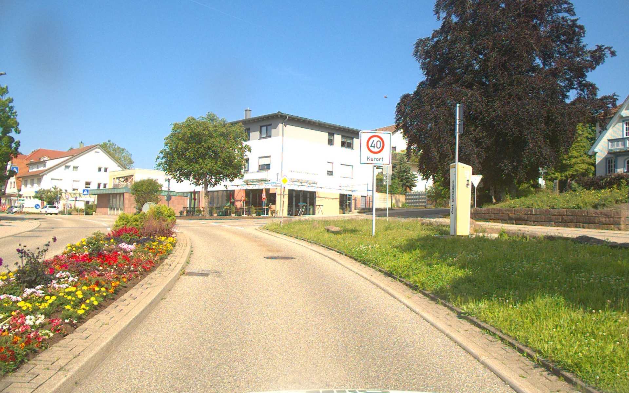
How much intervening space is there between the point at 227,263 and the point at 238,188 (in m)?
40.3

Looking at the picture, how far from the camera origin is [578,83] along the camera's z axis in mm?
35740

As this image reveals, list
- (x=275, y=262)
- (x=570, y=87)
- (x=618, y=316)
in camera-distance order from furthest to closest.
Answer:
(x=570, y=87), (x=275, y=262), (x=618, y=316)

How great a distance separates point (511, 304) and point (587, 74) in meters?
33.2

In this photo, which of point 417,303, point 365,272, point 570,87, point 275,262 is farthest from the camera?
point 570,87

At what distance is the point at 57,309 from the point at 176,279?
3619mm

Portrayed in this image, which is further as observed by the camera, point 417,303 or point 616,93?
point 616,93

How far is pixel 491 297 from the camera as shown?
268 inches

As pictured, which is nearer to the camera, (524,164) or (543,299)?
(543,299)

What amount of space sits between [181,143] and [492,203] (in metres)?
23.7

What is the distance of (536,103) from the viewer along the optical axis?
32070 mm

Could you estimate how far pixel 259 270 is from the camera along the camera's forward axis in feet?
36.8

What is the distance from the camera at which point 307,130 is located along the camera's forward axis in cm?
5064

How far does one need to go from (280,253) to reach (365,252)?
10.1 feet

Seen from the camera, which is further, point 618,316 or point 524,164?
point 524,164

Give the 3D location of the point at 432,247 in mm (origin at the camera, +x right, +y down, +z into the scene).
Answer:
(2545, 1161, 11903)

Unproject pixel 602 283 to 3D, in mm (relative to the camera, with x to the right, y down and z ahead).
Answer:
(3551, 1075, 6631)

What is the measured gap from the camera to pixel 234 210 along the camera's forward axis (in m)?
44.7

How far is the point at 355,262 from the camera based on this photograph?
40.9 feet

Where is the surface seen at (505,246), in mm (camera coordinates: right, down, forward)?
(3518, 968, 10044)

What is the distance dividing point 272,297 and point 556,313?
4043 mm

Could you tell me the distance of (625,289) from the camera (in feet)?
20.7

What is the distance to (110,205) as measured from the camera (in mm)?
74415
